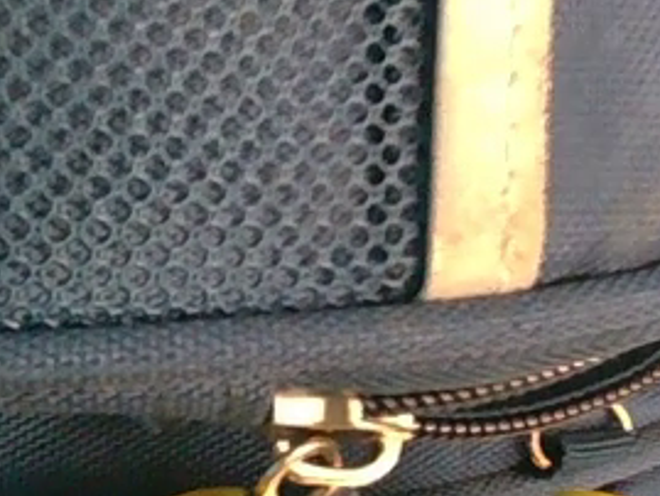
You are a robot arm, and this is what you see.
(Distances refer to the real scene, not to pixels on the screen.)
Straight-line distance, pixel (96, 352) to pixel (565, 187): 1.5 inches.
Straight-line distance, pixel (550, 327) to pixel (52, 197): 1.5 inches.
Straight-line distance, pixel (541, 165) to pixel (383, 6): 0.7 inches.
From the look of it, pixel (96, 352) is 2.8 inches from the camera.
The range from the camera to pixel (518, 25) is 2.7 inches.
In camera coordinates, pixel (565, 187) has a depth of 2.9 inches.
